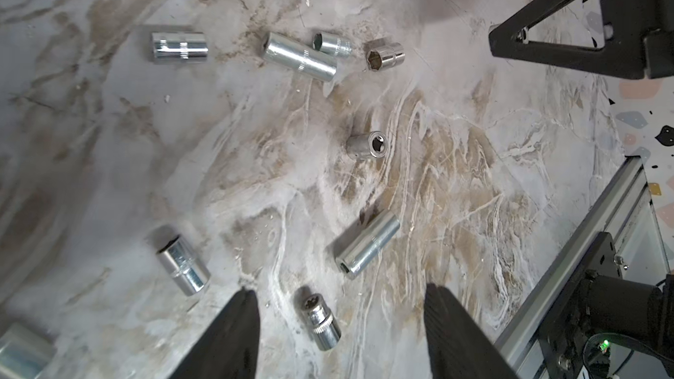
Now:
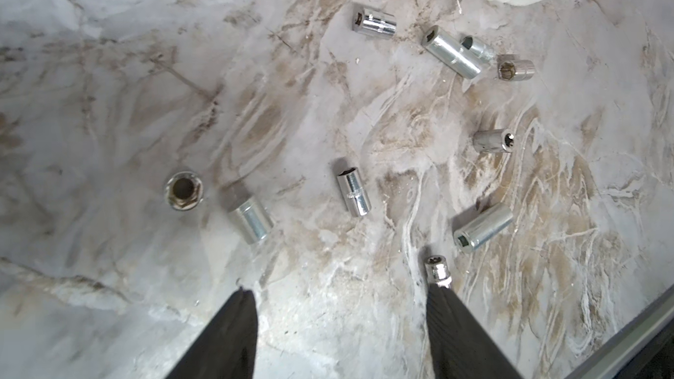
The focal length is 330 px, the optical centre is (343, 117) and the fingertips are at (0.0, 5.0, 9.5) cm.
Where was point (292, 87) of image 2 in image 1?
[65, 159]
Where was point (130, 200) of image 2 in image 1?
out of view
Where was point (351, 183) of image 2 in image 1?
[175, 257]
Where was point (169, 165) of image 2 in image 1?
out of view
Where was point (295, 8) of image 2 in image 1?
[50, 53]
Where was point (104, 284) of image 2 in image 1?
out of view
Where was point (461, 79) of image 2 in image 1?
[321, 83]
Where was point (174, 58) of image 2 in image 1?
out of view
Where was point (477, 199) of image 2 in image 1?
[360, 211]
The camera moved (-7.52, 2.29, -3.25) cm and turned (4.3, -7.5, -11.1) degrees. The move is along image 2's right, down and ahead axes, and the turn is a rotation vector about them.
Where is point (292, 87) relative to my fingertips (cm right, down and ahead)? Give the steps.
Match in image 1: (65, 159)
Lens distortion: small
With the camera's turn undone = (65, 159) rotated by (-4.3, 7.5, 11.1) degrees = (126, 133)
Shift in x = 126 - 292 = -166 px
Pixels from centre = 126 - 343 = -217 px
Depth = (focal length * move right - pixels from centre * move ahead) / shift = (330 * (-7.52) - (-217) * (-3.25)) / (-166) = (-2481.6 - 705.25) / (-166) = -3186.85 / (-166) = 19.2 cm
Right of the camera = (x - centre x) * depth / focal length = (292 - 343) * 19.2 / 330 = -3.0 cm
Down from the camera = (y - centre y) * depth / focal length = (87 - 117) * 19.2 / 330 = -1.7 cm
Offset = (right, down, depth) - fingertips = (-3.0, -1.7, 19.2) - (0.0, 5.0, 9.5) = (-3.0, -6.7, 9.7) cm
Would the fingertips close on that exact spot? no
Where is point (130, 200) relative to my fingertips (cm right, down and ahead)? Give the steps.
Match in image 1: out of view, so can't triangulate
Estimated depth ~ 15.1 cm
Right of the camera ~ -9.8 cm
Down from the camera ~ 3.5 cm
Offset = (right, down, depth) - fingertips = (-9.8, 3.5, 15.1) - (0.0, 5.0, 9.5) = (-9.8, -1.5, 5.6) cm
Would the fingertips close on that exact spot? no
